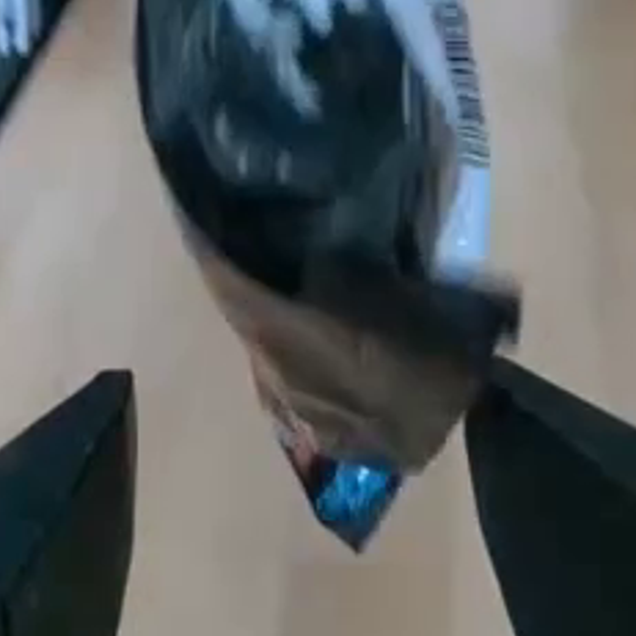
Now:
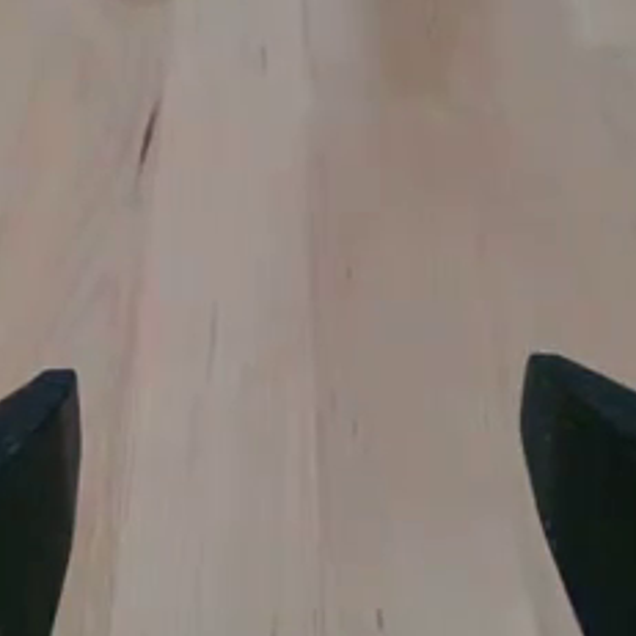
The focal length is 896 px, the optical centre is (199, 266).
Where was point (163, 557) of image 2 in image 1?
[492, 625]
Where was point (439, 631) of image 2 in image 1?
out of view
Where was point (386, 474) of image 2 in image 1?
out of view
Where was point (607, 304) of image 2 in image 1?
out of view
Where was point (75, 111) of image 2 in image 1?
hidden
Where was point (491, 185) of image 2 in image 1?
out of view
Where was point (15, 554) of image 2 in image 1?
on the gripper
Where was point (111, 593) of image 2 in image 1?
out of view
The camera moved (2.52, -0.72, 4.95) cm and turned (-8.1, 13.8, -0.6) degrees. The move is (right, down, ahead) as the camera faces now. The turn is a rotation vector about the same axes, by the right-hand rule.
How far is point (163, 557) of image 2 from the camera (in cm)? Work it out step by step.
In image 1: (492, 625)
Lens distortion: small
Corrected for the turn = (492, 625) rotated by (8.1, -13.8, 0.6) degrees = (256, 474)
Disparity in x = 256 − 163 = 93 px
Pixels from centre = 256 − 199 = 57 px
Depth = (focal length × move right − pixels from centre × move ahead) ÷ disparity = (896 × 2.52 − 57 × 4.95) ÷ 93 = (2257.92 − 282.15) ÷ 93 = 1975.77 ÷ 93 = 21.2 cm
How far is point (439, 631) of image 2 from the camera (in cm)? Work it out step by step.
In image 1: out of view, so can't triangulate
Estimated depth ≈ 19.4 cm
